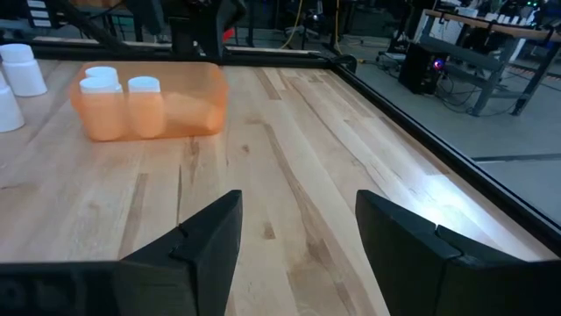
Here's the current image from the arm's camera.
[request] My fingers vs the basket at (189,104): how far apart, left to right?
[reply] Maybe 12.8 cm left.
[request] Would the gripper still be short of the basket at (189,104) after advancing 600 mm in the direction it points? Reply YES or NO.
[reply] NO
